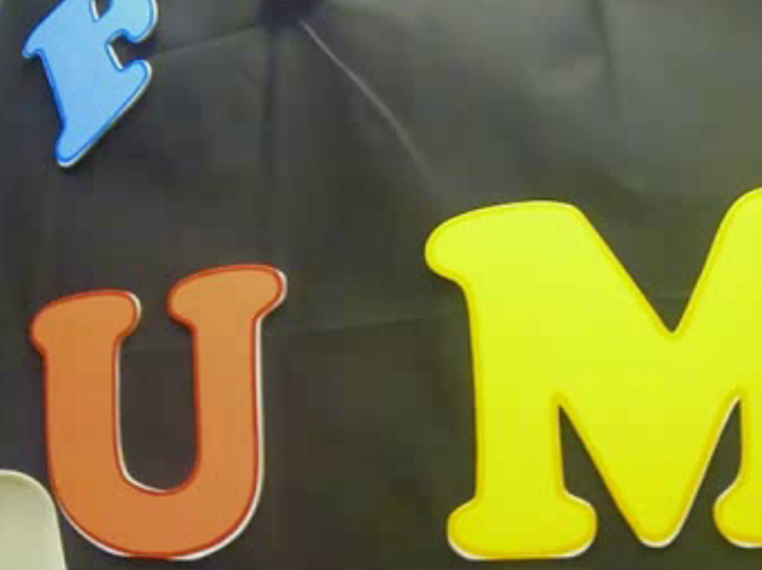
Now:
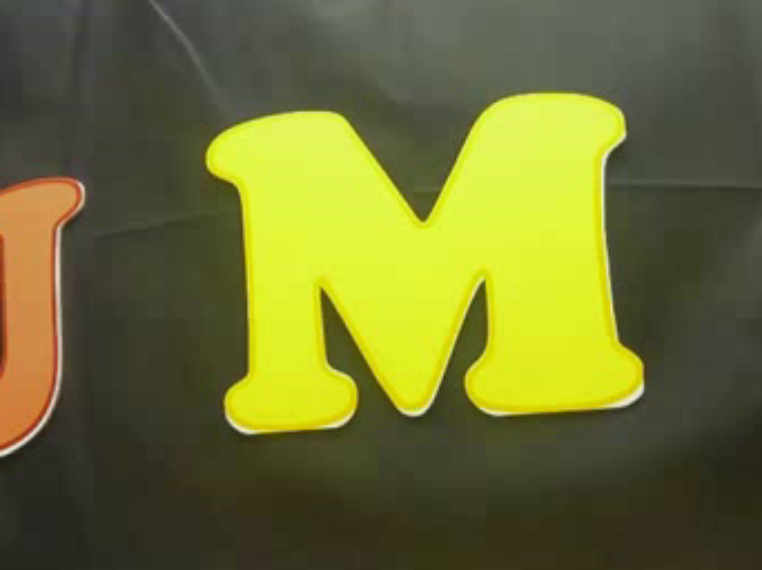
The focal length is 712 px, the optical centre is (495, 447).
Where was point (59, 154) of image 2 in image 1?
[255, 237]
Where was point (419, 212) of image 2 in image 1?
[668, 321]
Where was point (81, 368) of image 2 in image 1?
[284, 472]
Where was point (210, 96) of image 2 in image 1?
[423, 179]
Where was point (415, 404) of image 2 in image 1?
[660, 534]
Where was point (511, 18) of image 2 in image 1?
[744, 95]
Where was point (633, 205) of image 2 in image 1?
out of view
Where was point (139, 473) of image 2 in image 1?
out of view
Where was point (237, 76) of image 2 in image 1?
[451, 157]
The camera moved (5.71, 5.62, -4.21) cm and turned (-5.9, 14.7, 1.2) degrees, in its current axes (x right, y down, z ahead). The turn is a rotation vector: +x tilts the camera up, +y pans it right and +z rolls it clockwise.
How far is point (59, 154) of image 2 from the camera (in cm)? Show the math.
Match in image 1: (255, 237)
Lens distortion: too large to triangulate
Estimated depth: about 54.6 cm
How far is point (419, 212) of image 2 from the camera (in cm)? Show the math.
Match in image 1: (668, 321)
Lens distortion: too large to triangulate
Estimated depth: about 56.9 cm
